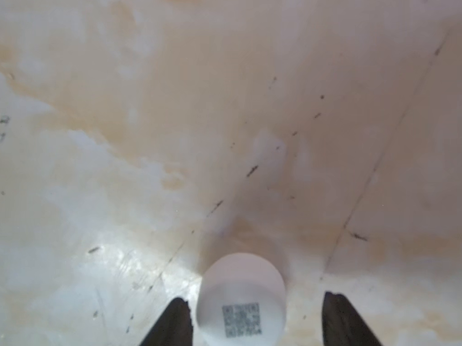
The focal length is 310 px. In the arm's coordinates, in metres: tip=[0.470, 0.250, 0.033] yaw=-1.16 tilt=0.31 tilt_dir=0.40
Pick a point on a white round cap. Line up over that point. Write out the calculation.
White round cap: at (240, 311)
Going straight down, the gripper lands at: (258, 310)
Gap right in the picture: about -0.006 m
Gap up in the picture: about -0.001 m
Picture right, in the arm's axes = (cos(yaw), sin(yaw)) = (cos(-1.16), sin(-1.16)) = (0.399, -0.917)
Picture up, in the arm's axes = (-sin(yaw), cos(yaw)) = (0.917, 0.399)
Move = gap right * picture right + gap up * picture up = -0.006 * (0.399, -0.917) + (-0.001) * (0.917, 0.399) = (-0.003, 0.005) m
Target = tip + move = (0.470, 0.250) + (-0.003, 0.005) = (0.467, 0.255) m
Distance to move = sqrt((-0.003)^2 + 0.005^2) = 0.006 m
Lined up before moving (within 0.02 m)? 0.006 < 0.02, so yes
